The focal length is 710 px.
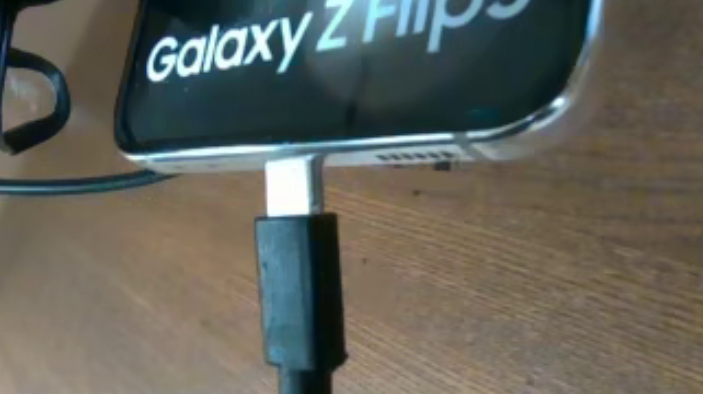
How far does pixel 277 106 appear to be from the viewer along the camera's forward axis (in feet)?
0.28

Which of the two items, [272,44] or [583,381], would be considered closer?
[272,44]

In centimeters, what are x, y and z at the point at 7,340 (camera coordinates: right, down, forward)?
(-26.8, 11.1, 53.3)

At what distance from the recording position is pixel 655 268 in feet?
0.66

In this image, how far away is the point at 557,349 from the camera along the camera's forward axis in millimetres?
211

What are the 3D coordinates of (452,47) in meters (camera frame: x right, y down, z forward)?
(0.010, -0.015, 0.073)

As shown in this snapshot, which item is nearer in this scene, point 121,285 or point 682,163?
point 682,163

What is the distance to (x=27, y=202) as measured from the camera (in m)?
0.62

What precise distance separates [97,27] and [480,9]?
63.5 centimetres

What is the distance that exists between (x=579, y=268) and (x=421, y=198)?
2.99 inches

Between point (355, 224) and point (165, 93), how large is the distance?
0.20m

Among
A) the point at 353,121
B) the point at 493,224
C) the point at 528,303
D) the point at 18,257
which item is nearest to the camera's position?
the point at 353,121

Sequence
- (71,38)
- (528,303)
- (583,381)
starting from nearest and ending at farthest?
(583,381) < (528,303) < (71,38)

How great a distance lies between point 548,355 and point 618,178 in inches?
2.29

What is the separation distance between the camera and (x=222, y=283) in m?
0.35

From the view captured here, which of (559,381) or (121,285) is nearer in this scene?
(559,381)

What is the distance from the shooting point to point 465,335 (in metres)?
0.24

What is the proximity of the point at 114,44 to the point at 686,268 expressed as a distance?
1.676 ft

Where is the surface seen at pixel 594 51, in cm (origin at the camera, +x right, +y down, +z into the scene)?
(2.1, -1.3, 6.5)

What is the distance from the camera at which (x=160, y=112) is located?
0.324ft

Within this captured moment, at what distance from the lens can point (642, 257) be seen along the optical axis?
0.20 meters

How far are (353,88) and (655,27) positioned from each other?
18.7 cm

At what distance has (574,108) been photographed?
0.07m
